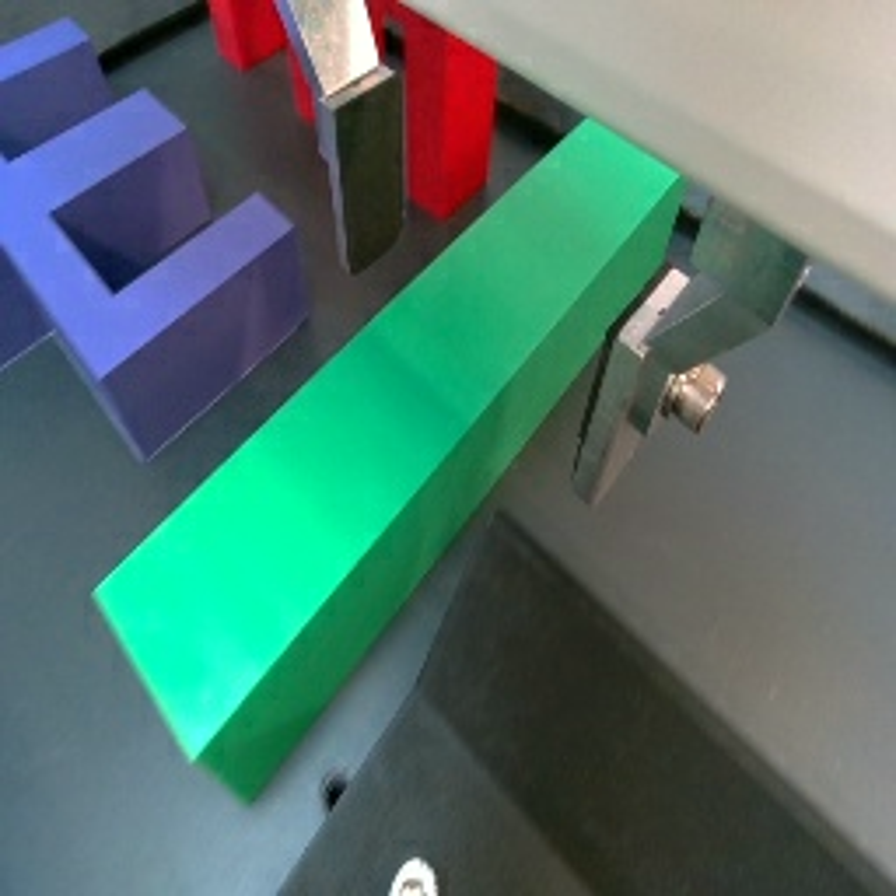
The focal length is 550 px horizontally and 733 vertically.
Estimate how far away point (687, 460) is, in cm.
17.4
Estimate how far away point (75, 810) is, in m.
0.13
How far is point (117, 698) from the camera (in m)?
0.14
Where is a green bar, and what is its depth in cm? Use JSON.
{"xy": [243, 614], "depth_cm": 11.0}
